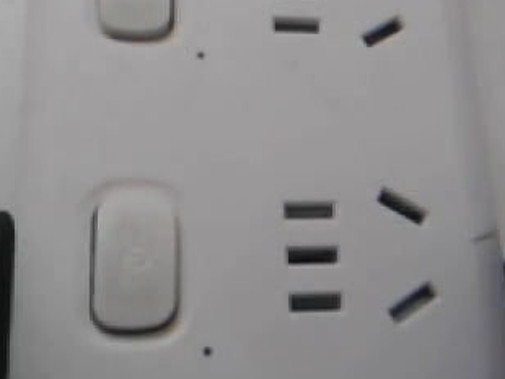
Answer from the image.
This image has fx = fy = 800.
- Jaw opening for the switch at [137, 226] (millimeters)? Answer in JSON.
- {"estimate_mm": 11}
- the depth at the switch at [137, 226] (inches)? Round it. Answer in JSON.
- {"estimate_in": 4}
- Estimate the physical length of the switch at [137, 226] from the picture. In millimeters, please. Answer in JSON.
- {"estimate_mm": 19}
